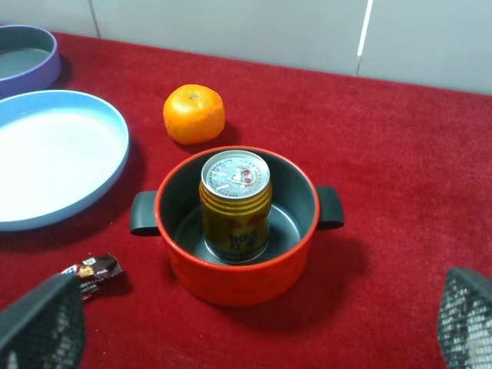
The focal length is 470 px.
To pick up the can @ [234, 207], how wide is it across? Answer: 60 millimetres
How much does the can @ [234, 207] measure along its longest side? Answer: 101 millimetres
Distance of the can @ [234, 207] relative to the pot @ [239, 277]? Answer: 57 millimetres
